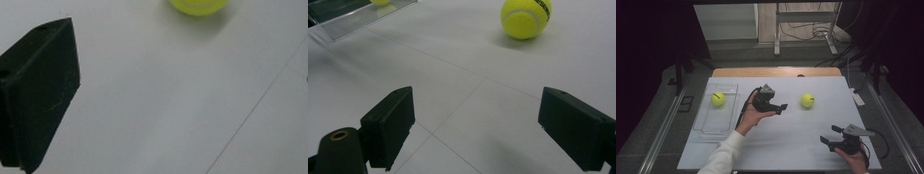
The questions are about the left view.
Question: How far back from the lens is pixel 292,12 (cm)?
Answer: 30 centimetres

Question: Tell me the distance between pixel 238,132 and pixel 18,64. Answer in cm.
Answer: 19 centimetres

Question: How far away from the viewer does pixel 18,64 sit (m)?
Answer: 0.07 metres

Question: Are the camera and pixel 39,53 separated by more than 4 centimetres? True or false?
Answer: True

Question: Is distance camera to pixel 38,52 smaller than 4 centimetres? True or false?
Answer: False

